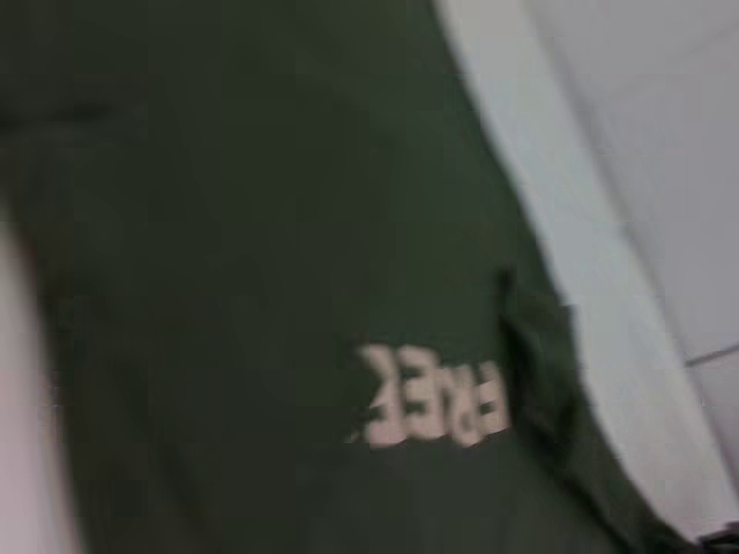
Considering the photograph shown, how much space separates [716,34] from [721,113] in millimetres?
94

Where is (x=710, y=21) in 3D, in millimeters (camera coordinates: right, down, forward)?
(413, -308, 840)

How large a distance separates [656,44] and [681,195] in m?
0.190

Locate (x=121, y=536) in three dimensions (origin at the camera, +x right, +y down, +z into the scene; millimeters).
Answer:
(-80, 85, 236)

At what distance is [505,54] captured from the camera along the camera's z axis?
0.799 meters

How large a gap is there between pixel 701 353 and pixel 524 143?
14.27 inches

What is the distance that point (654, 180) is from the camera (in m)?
0.913

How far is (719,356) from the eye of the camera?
2.792 feet

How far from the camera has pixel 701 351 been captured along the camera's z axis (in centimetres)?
86.5

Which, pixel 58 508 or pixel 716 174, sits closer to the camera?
pixel 58 508

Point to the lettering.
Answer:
(435, 399)

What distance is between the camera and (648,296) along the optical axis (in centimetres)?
88.7

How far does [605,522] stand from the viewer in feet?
1.723

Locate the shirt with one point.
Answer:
(255, 207)

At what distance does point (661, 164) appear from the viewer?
2.977ft

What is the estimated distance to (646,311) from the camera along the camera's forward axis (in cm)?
85.6

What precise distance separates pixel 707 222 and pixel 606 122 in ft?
0.589

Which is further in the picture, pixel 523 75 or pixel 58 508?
pixel 523 75
